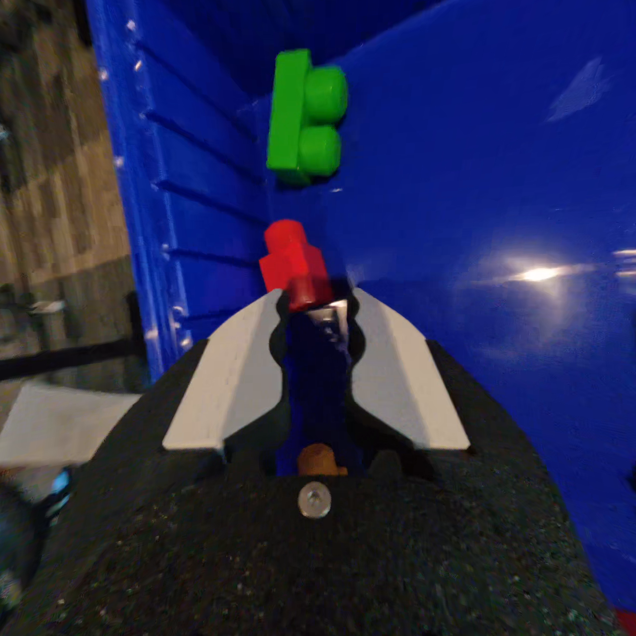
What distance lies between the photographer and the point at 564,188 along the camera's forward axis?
138 millimetres

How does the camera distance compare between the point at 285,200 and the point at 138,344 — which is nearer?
the point at 285,200

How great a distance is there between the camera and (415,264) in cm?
16.9

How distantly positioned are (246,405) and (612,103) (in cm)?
21.1

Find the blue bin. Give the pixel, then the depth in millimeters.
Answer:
(484,202), 152 millimeters

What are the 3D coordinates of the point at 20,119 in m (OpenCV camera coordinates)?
(-1.869, -1.252, 1.699)

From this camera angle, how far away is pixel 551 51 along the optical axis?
0.446 feet

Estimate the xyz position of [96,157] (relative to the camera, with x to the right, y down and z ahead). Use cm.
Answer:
(-118.8, -86.5, 145.1)

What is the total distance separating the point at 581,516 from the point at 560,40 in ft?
0.812

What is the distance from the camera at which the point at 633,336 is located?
133mm

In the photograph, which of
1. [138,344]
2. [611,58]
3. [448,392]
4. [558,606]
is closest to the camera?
[558,606]

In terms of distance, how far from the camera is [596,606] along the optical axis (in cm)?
4.1

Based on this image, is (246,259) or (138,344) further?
(138,344)

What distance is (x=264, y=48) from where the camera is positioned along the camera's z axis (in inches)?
6.50

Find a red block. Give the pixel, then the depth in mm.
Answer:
(292, 265), 167 mm

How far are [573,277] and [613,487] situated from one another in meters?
0.111

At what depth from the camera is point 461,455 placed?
0.060m

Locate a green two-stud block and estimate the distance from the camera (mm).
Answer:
(304,119), 162 mm

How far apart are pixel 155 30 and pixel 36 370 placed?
1.392 metres

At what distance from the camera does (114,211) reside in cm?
143.4
